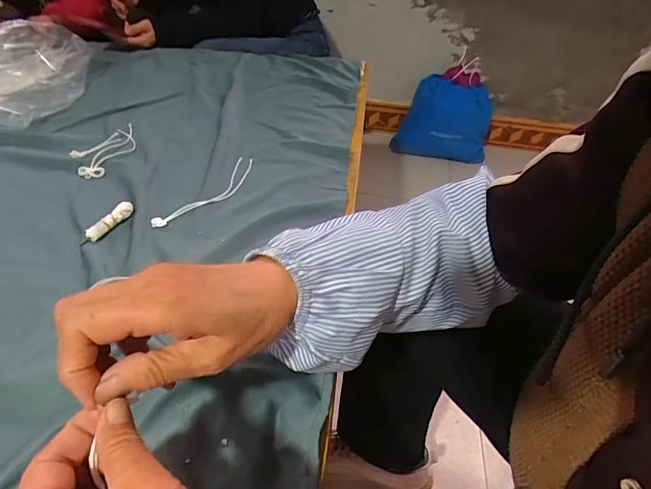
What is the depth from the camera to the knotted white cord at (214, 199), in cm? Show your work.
Edge pixels: (153, 228), (253, 159)
Physical size parallel to the image plane ≈ 16.4 cm
Size in the image = sqrt((253 - 153)^2 + (228 - 159)^2) = 121 px
Focal length ≈ 420 px
Depth = focal length * physical size / size in the image = 420 * 16.4 / 121 = 56.9 cm
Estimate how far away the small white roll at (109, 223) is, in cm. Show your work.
Edge pixels: (87, 240), (132, 204)
Physical size parallel to the image plane ≈ 7.0 cm
Size in the image = sqrt((132 - 87)^2 + (240 - 204)^2) = 58 px
Depth = focal length * physical size / size in the image = 420 * 7.0 / 58 = 50.7 cm
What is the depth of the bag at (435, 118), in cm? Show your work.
Edge pixels: (391, 139), (484, 156)
Physical size parallel to the image plane ≈ 37.6 cm
Size in the image = sqrt((484 - 391)^2 + (156 - 139)^2) = 95 px
Depth = focal length * physical size / size in the image = 420 * 37.6 / 95 = 166.2 cm
